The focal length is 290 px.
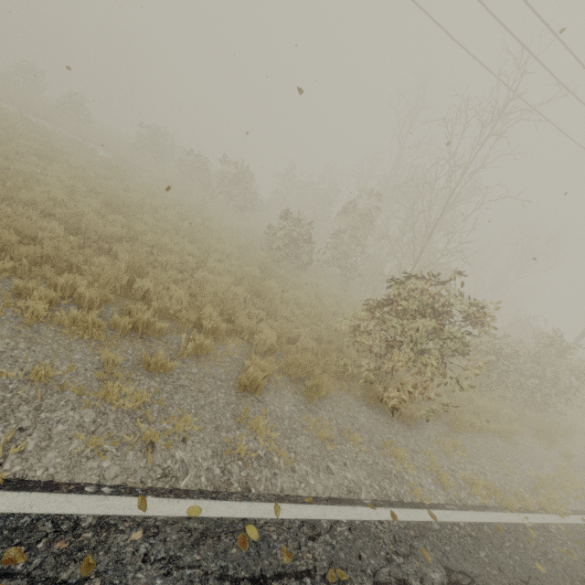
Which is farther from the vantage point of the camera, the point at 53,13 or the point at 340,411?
the point at 53,13

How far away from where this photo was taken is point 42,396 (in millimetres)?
3268

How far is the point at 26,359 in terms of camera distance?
3549 millimetres

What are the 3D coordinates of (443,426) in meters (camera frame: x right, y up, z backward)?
(3.76, -3.33, -7.28)

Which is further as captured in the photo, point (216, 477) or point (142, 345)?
point (142, 345)

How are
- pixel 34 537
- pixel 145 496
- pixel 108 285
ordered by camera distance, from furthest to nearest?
pixel 108 285 > pixel 145 496 > pixel 34 537

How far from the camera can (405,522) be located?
3.88m

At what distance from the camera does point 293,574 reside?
271cm

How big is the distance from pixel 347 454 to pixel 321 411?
88 cm

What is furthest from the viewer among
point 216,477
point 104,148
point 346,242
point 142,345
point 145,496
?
point 104,148

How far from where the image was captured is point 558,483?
724 cm

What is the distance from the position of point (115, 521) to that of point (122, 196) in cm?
1042

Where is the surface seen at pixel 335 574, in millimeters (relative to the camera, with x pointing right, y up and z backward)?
(417, -2770, -2873)

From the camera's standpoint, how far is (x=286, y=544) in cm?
293

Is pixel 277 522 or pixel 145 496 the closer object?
pixel 145 496

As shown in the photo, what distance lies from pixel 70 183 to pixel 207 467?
966cm

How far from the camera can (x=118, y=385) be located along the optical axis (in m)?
3.86

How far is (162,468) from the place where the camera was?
10.3 feet

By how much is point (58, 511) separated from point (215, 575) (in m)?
1.38

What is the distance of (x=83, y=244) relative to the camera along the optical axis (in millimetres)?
6977

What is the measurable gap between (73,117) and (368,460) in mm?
33504
